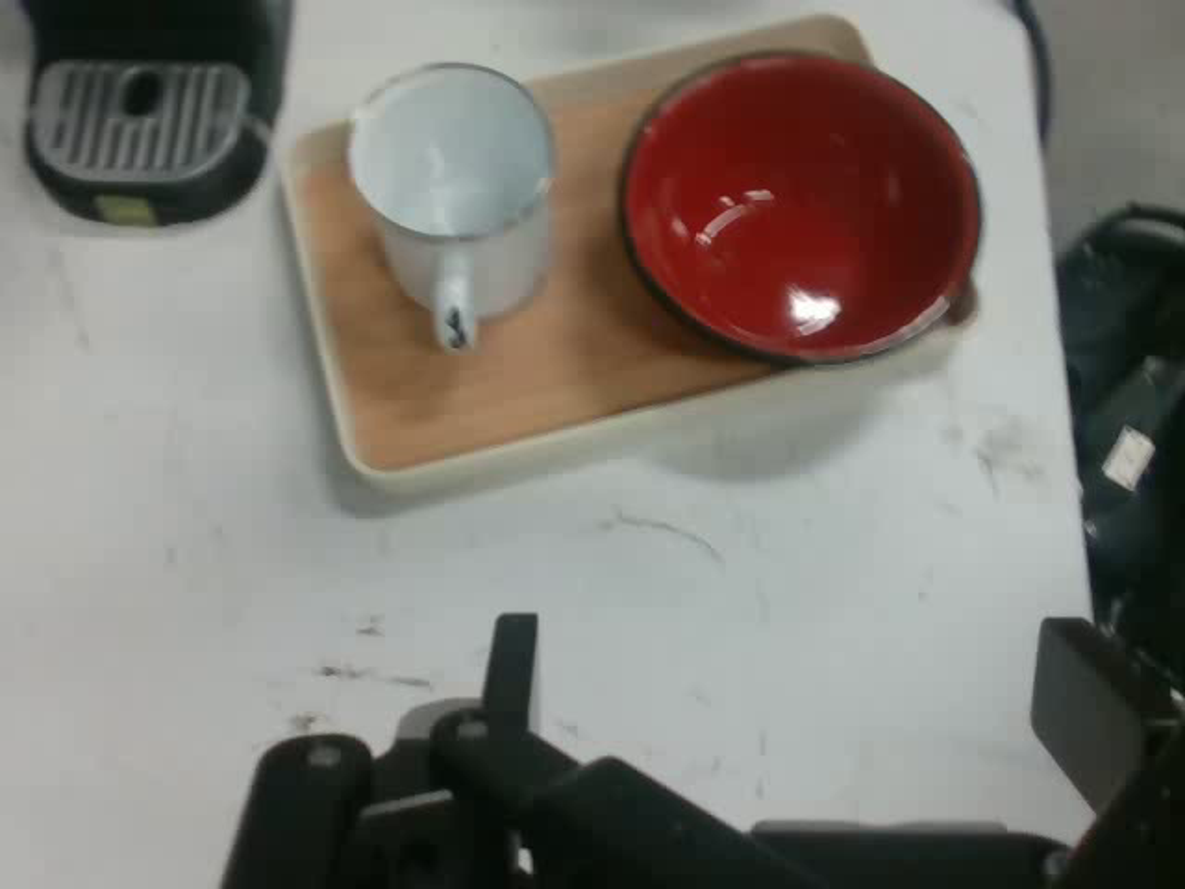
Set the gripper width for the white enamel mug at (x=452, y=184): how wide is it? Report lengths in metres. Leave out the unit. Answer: 0.076
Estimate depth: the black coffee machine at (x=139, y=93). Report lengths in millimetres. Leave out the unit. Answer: 538
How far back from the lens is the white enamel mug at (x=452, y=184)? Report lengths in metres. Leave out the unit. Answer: 0.484
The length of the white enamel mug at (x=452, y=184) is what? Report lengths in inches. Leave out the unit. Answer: 4.2
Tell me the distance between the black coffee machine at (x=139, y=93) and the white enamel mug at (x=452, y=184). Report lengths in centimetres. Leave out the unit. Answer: 17.3
